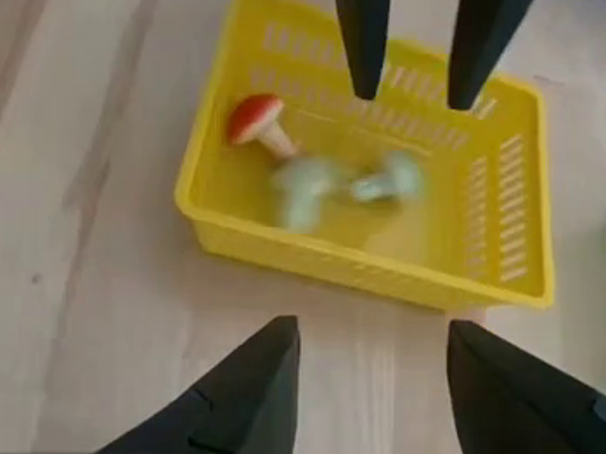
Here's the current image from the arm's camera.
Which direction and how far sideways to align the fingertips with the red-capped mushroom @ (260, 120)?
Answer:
left by 3.9 centimeters
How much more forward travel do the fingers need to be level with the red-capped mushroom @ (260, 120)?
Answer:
15.6 centimeters
